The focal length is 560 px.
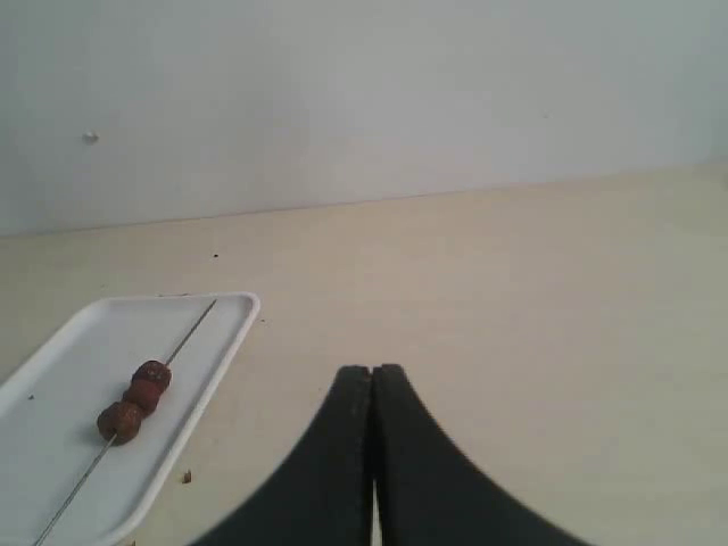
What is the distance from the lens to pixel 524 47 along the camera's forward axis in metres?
0.58

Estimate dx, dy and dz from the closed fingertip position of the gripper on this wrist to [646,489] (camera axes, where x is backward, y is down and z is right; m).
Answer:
(-0.186, 0.096, 0.152)

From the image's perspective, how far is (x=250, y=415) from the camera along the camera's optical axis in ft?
1.31

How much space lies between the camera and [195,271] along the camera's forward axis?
0.60m

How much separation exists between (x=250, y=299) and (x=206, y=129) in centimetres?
25.6

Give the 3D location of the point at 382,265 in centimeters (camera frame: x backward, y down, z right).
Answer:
(-55.3, 1.5, 2.1)

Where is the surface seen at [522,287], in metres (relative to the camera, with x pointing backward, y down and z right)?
(-0.488, 0.032, 0.140)

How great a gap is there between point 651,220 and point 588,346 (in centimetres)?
21.5

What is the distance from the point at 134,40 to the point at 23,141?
21.3 centimetres

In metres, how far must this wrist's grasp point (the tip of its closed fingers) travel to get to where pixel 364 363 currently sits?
0.31

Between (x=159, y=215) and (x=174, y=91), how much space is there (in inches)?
6.90

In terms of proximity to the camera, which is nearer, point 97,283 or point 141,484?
point 141,484

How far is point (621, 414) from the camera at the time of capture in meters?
0.35

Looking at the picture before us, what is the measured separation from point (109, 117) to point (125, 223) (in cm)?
14.8

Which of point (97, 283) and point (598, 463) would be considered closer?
point (598, 463)

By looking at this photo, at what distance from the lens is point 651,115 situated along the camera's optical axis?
2.007ft

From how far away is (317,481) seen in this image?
7.5 cm

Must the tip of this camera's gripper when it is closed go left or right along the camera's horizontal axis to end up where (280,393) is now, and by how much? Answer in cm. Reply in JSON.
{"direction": "left", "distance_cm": 6.1}

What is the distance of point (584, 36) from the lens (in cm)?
57.4

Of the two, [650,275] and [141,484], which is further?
[650,275]

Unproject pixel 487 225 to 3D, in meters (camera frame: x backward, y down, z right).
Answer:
(-0.595, -0.026, 0.134)

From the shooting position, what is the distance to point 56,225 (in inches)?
30.29

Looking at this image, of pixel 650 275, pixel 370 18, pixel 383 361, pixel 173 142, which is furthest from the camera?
pixel 173 142

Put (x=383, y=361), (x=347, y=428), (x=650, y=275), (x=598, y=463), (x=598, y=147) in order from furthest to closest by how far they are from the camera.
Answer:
(x=598, y=147) → (x=650, y=275) → (x=383, y=361) → (x=598, y=463) → (x=347, y=428)

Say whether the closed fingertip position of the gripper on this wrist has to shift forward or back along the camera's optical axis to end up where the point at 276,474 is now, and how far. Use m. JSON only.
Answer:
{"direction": "back", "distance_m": 0.042}

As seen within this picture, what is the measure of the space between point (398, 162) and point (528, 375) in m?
0.34

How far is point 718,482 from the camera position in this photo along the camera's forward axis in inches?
11.91
